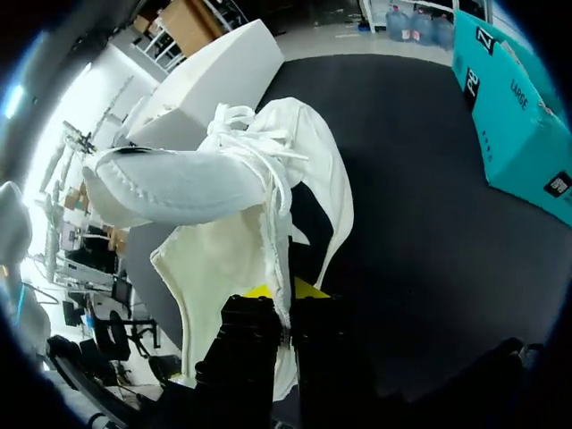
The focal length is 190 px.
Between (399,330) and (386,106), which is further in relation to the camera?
(386,106)

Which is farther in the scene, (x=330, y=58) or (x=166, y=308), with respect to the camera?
(x=330, y=58)

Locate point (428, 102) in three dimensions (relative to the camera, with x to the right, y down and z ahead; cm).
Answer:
(22.5, -17.3, 20.1)

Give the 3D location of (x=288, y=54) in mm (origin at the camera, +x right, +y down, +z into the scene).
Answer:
(10, -1961, 1786)

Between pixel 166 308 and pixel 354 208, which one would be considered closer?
pixel 354 208

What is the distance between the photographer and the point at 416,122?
204 millimetres

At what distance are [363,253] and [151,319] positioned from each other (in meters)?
2.088

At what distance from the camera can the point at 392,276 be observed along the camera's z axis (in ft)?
0.559

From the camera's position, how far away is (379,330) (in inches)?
6.18

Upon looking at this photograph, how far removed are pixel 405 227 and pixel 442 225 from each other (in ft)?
0.161

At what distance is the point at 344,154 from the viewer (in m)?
0.237

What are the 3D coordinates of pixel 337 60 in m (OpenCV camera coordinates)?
(0.110, -0.331, 0.308)

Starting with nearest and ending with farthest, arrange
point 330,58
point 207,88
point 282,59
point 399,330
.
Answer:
point 399,330 < point 207,88 < point 330,58 < point 282,59

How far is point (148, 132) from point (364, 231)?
17.33 inches

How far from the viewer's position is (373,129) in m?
0.229

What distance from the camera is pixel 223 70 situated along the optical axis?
0.783ft

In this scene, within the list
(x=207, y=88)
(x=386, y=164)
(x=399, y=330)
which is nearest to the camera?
(x=399, y=330)

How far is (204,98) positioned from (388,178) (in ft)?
0.920

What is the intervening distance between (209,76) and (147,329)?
2.337m

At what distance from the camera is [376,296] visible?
171mm

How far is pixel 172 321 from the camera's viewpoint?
0.281 meters

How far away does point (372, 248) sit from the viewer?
0.189 m

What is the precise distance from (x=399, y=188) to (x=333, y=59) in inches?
13.20
